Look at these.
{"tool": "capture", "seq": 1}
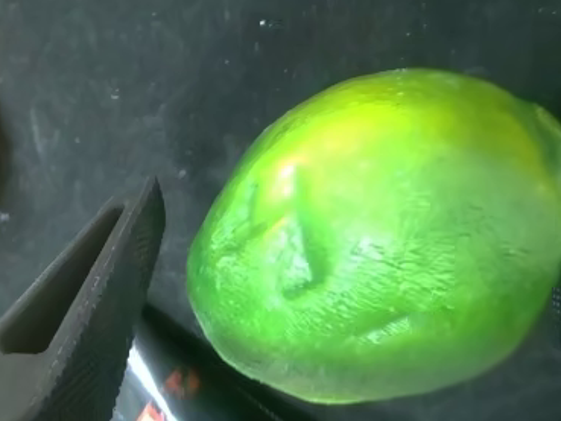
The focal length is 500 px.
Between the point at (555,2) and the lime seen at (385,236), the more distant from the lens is the point at (555,2).
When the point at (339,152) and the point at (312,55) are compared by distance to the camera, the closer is the point at (339,152).
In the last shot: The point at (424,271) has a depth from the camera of 7.4 centimetres.
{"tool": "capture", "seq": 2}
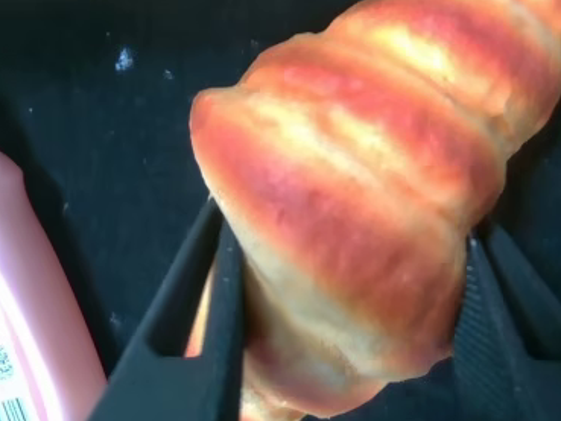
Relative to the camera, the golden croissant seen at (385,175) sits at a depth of 9.7 centimetres.
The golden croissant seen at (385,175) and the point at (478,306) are 3.2 centimetres apart.
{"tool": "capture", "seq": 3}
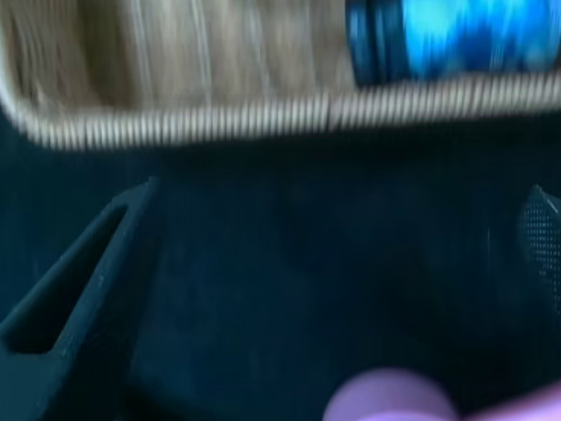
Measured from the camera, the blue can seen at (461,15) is 19.0 centimetres away.
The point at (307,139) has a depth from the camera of 26.1 centimetres.
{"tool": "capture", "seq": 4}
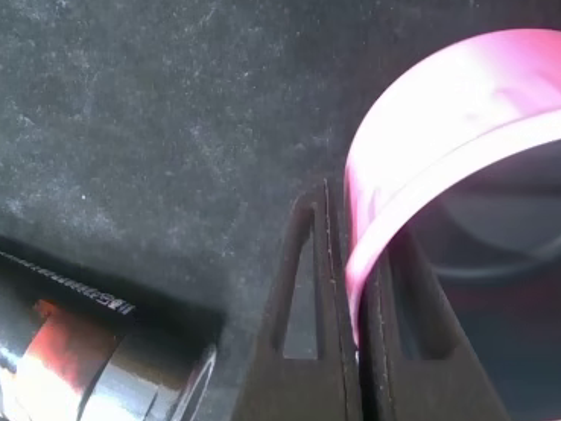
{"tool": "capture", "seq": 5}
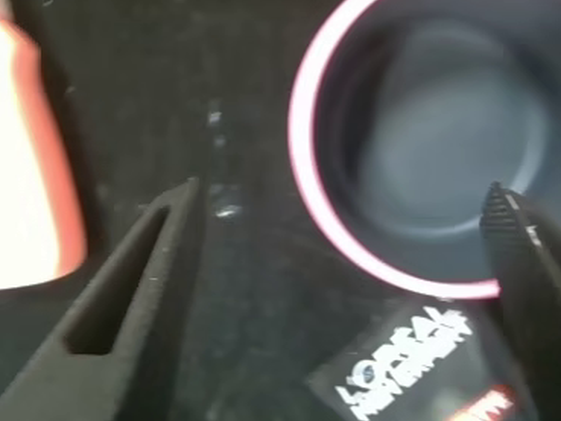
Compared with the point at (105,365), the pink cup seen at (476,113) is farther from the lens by 9.2 centimetres.
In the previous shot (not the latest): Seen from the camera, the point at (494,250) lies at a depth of 12.7 centimetres.
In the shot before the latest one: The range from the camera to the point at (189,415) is 16.6 centimetres.
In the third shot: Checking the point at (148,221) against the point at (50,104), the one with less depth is the point at (148,221).
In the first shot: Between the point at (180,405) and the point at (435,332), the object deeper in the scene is the point at (180,405).
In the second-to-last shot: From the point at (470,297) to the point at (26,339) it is 12.6 centimetres.
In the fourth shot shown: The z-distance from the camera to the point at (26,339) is 14.6 centimetres.
